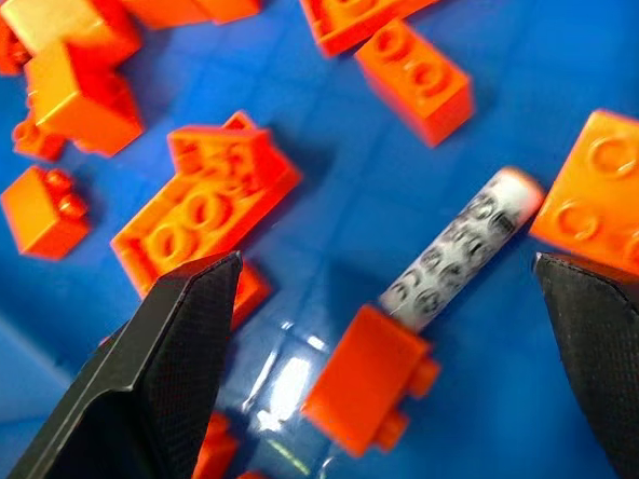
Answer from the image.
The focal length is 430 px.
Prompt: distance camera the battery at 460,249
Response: Roughly 107 mm

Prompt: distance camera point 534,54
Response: Roughly 120 mm

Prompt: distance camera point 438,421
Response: Roughly 106 mm

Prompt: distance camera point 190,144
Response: Roughly 128 mm

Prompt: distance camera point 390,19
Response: Roughly 136 mm

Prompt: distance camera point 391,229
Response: Roughly 123 mm

